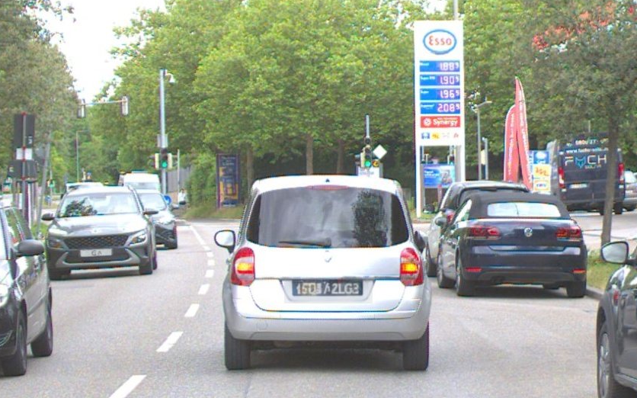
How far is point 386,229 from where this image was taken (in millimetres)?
20031

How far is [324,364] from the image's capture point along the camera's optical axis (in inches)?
855

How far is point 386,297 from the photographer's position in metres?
19.7

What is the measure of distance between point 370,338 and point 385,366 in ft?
4.06

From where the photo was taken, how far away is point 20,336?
2157cm

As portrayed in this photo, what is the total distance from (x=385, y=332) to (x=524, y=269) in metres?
14.9

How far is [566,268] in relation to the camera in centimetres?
3446

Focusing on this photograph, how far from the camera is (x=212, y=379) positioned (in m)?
20.2

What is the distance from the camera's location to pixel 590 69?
42.1 meters

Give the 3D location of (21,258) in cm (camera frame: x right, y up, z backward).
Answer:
(-252, -50, -2229)

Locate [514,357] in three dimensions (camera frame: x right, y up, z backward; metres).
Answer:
(1.72, -1.37, -22.79)

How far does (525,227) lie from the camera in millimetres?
34505

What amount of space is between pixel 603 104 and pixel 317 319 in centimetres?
2248

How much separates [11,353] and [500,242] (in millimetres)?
14008

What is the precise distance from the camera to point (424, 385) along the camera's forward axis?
1947 cm

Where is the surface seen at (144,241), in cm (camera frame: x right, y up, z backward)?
(-301, -73, -4510)
